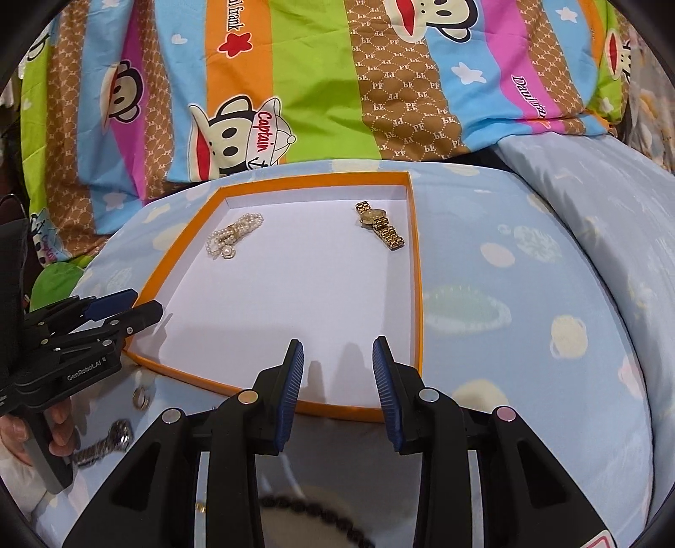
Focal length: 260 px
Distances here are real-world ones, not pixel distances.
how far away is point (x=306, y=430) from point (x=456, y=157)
roughly 15 inches
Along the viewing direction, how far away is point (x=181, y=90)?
roughly 13 inches
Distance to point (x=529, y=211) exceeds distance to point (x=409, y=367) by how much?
roughly 5 inches
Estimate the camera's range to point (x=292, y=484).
roughly 4 inches
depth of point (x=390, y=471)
roughly 4 inches
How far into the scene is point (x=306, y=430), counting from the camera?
roughly 5 inches
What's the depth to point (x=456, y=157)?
roughly 13 inches
